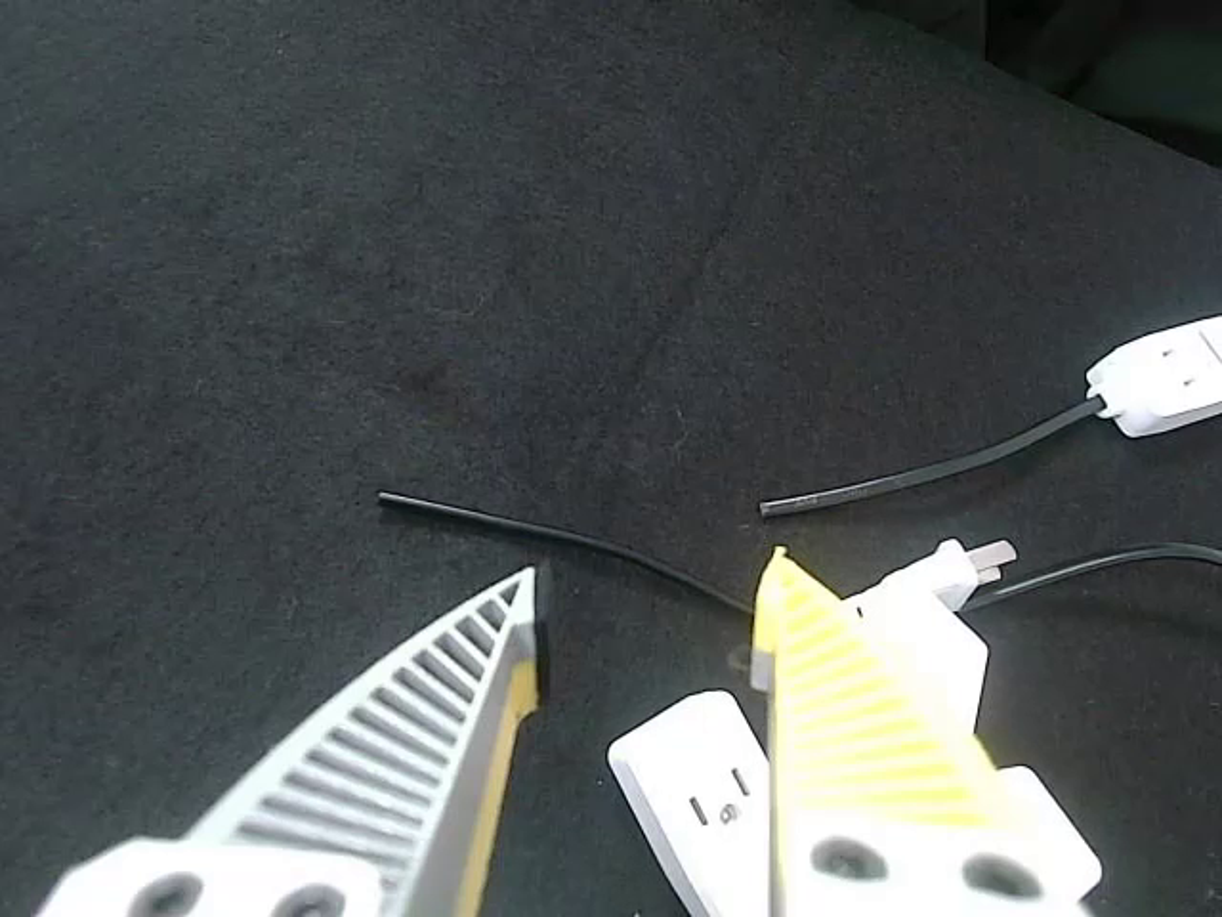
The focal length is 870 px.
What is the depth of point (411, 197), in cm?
27.8
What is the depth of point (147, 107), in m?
0.27
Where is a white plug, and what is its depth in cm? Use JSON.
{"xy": [1156, 383], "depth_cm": 28.2}
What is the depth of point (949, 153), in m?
0.34
